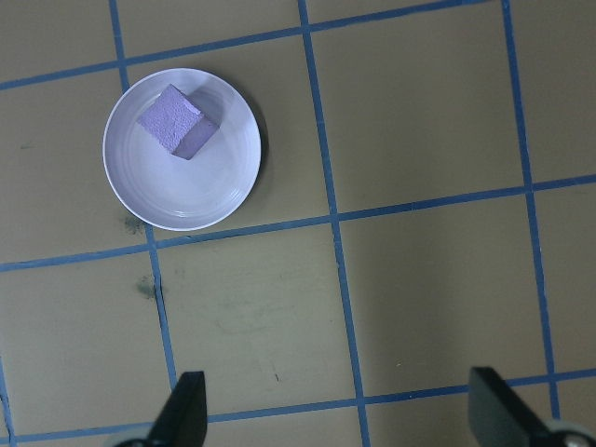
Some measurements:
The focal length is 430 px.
Query: How far should the jaws open to grab the purple block at 181,128? Measure in mm. Just the number.
Result: 75
Query: How far does the purple block at 181,128 lie from the point of view of this shot? Measure in mm. Just the number.
Result: 484
Query: What's the plate at 179,195's width? Measure in mm. Just the number.
Result: 195
Query: For the log: distance between the purple block at 181,128 and the plate at 179,195? Measure in mm. Just the number.
Result: 100
